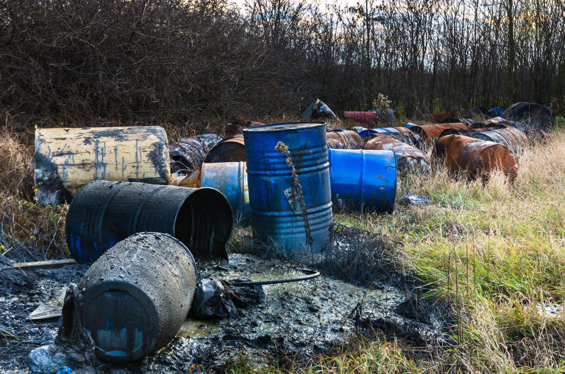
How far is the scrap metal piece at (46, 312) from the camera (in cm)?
265.0
